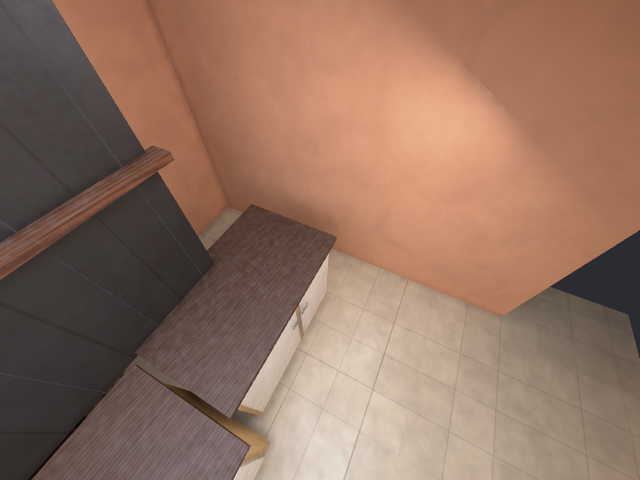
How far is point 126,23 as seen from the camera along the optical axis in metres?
1.651

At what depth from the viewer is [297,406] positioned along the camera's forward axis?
1937mm

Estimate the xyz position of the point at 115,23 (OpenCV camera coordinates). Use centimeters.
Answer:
(-131.7, -139.5, 160.2)

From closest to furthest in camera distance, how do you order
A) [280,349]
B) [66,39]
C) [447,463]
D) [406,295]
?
[66,39]
[280,349]
[447,463]
[406,295]

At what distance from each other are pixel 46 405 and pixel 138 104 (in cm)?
193.2

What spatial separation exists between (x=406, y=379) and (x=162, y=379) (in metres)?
2.010

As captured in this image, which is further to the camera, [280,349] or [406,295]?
[406,295]

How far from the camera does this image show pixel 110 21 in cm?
157.7

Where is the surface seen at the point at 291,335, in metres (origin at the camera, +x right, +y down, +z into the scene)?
(-0.201, 0.673, 1.753)

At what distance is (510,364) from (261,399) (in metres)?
2.074

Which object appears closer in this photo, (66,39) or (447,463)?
(66,39)

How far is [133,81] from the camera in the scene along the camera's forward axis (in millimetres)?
1805

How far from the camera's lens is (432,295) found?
2512mm

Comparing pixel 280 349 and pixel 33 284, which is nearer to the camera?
pixel 33 284

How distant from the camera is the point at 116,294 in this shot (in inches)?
43.92

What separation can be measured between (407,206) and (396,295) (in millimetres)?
1001

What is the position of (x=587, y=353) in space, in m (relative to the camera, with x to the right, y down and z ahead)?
(2.350, 0.997, 2.184)

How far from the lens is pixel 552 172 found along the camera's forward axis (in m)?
1.344

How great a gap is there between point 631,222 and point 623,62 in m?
0.862

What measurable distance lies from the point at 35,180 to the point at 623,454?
361.8 cm

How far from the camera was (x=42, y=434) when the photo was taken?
41.06 inches

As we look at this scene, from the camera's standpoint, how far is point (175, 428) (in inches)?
44.65

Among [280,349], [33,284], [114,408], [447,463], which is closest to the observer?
[33,284]
